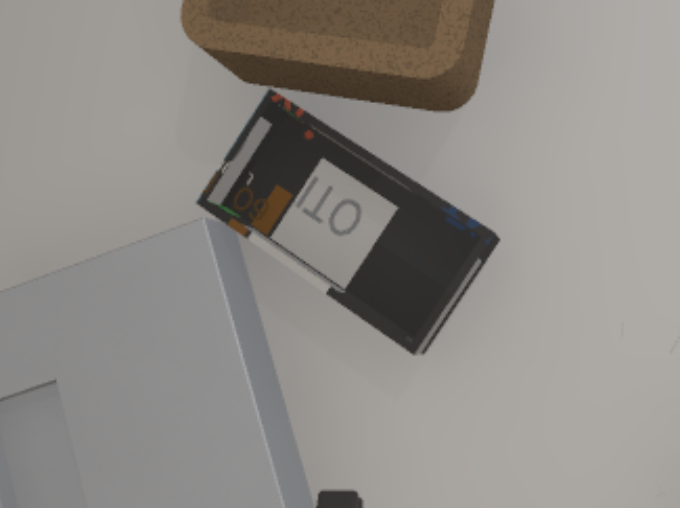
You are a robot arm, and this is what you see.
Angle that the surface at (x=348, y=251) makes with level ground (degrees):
0 degrees
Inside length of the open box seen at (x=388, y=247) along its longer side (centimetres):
7 centimetres
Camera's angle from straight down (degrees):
17 degrees
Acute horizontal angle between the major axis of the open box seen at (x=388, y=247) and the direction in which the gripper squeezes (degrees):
34 degrees
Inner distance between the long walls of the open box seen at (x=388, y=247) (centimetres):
3 centimetres
